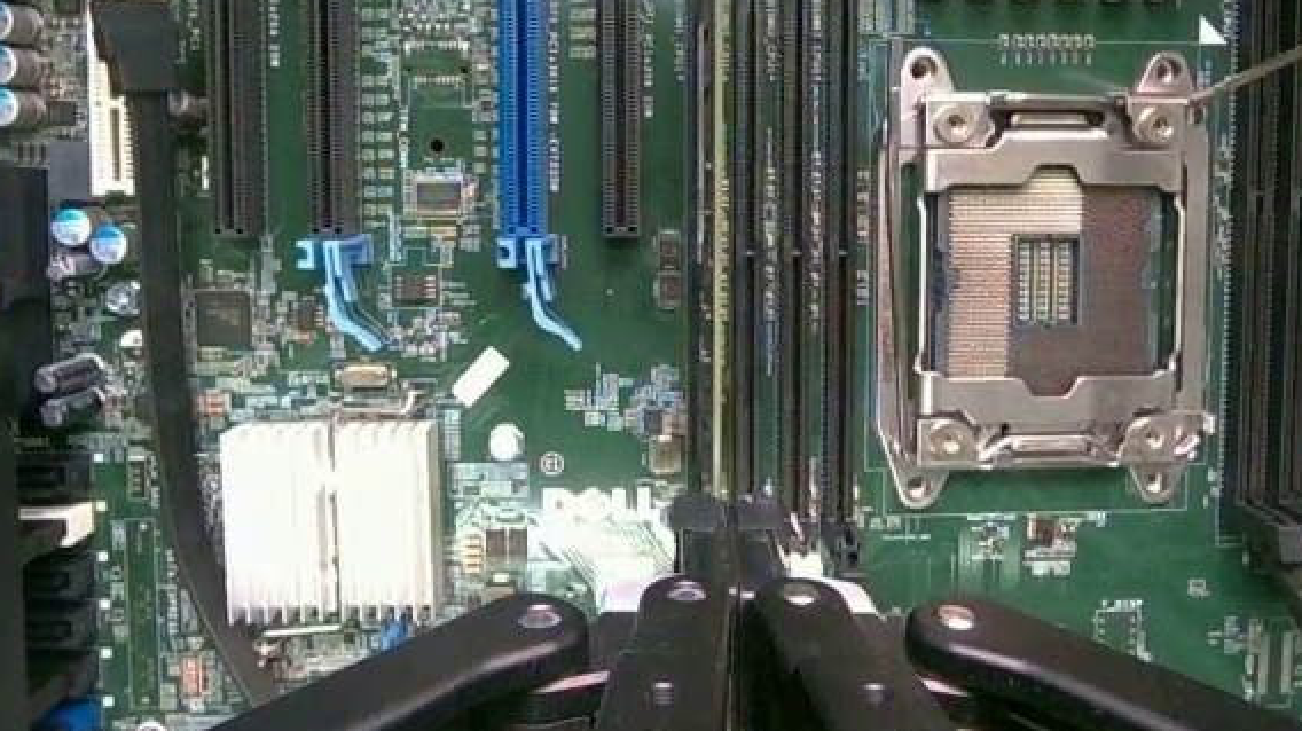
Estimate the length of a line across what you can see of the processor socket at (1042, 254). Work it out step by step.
Actual span ≈ 8.2 cm
Edges: (1042, 95), (1042, 466)
Span in the image = 466 - 95 = 371 px
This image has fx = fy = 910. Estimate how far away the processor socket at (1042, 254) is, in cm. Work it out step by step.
Distance = focal length * actual span / span in the image = 910 * 8.2 / 371 = 20.1 cm
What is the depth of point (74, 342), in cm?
19.5
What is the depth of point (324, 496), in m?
0.189
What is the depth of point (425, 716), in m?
0.083
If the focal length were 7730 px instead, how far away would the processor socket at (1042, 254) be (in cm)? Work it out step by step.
Distance = focal length * actual span / span in the image = 7730 * 8.2 / 371 = 170.9 cm
